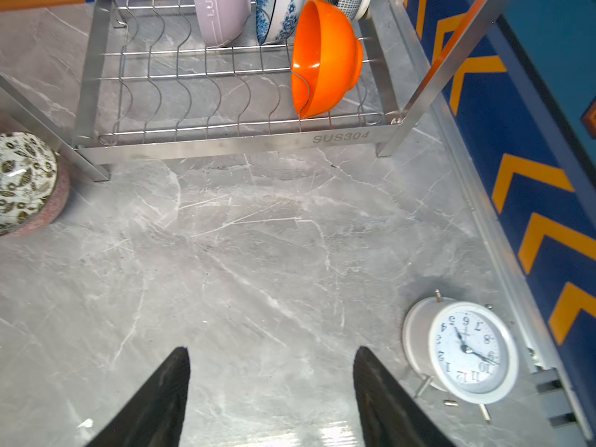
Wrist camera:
**Question:** Which way to the white alarm clock at column 471, row 352 from the tool tip, left or right?
**Answer:** Right.

**Question:** What forward distance along the tool axis separates the fingertips from the dish rack at column 231, row 143?
**Answer:** Close to 22.5 centimeters.

**Question:** What translation, sideways and vertical only, points the jaws at the orange bowl at column 328, row 58?
**Answer:** That's 5.2 centimeters to the right and 10.9 centimeters up.

**Question:** Forward distance along the approach axis, fingertips to the orange bowl at column 328, row 58?
**Answer:** About 22.0 centimeters.

**Question:** Calculate the tool-frame translation, excluding approach, that aligns the gripper with the dish rack at column 231, row 143.
**Answer:** Move 4.8 centimeters to the left and 3.2 centimeters up to align with the dish rack at column 231, row 143.

**Question:** Would the gripper still be short of the white alarm clock at column 471, row 352 after advancing 4.6 centimeters in the direction it points?
**Answer:** Yes

